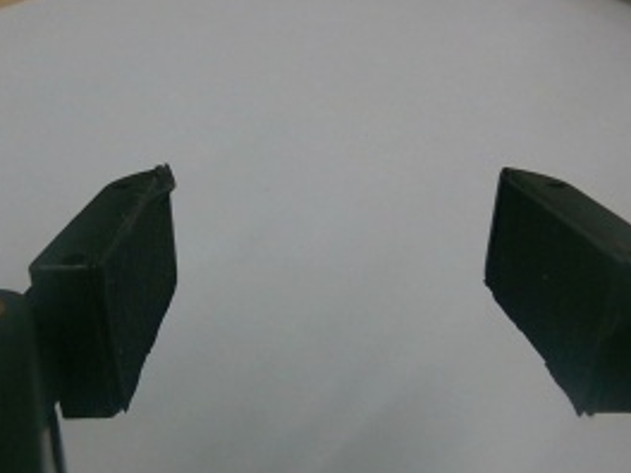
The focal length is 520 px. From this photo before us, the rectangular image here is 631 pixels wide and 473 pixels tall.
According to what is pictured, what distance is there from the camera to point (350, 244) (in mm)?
212

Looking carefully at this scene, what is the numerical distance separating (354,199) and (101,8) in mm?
211

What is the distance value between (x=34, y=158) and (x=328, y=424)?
0.575ft

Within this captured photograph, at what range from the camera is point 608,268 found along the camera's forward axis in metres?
0.077

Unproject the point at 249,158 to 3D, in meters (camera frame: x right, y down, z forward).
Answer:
(-0.031, -0.036, 0.240)

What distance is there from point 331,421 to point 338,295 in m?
0.048

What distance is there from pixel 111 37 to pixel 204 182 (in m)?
0.132

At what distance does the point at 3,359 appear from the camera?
6.3 cm

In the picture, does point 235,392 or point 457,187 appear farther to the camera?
point 457,187

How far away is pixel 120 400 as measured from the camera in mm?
78

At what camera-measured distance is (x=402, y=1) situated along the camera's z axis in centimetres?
33.7

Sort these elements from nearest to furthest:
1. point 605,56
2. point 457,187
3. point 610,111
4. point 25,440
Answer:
point 25,440, point 457,187, point 610,111, point 605,56

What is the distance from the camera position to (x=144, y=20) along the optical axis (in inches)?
12.05

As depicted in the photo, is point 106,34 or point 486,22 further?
point 486,22

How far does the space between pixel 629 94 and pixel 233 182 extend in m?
0.226

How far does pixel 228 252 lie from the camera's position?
0.206 metres

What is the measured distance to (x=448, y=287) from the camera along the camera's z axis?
0.202 metres

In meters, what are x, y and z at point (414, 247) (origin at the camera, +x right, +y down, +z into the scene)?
(0.040, 0.004, 0.213)

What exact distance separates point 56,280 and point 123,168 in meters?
0.171

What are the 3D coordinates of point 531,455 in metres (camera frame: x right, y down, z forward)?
(0.068, 0.069, 0.165)

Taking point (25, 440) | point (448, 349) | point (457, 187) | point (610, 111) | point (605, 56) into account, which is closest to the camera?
point (25, 440)

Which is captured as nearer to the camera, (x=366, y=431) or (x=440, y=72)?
(x=366, y=431)

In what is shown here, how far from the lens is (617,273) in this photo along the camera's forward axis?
76 millimetres
